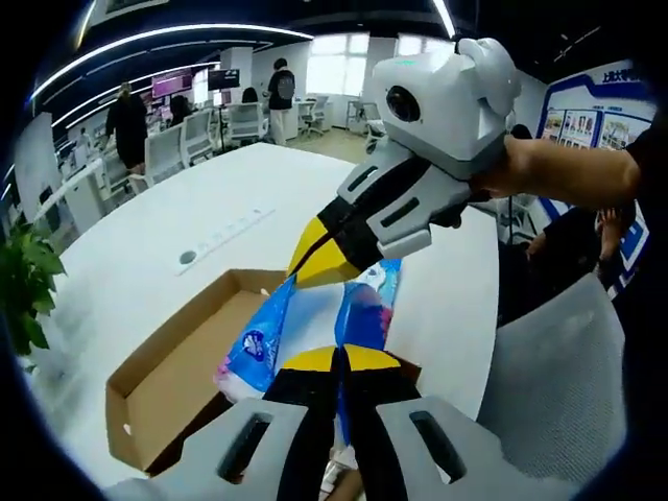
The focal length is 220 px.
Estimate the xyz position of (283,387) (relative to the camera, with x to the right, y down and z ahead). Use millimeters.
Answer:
(-21, 51, 66)

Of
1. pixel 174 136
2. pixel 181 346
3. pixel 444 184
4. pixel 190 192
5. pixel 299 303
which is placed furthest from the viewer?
pixel 174 136

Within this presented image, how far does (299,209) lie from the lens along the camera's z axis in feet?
1.801

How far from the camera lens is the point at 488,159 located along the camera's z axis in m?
0.100

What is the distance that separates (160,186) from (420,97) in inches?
37.90

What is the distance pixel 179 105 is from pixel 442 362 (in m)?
3.144

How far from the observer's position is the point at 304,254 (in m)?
0.147

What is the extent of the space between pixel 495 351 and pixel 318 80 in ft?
19.120

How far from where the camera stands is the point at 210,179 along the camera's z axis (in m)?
0.677

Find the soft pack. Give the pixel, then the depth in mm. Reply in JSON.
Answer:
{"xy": [313, 329], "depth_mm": 134}

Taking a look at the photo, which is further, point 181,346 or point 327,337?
point 181,346

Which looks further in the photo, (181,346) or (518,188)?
(181,346)

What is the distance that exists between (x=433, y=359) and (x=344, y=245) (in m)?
0.263

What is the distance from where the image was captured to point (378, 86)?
98 millimetres

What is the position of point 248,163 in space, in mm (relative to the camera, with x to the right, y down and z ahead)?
(-375, -342, 794)

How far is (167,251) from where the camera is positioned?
1.287 feet

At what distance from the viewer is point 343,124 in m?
4.527

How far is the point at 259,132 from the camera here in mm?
2661
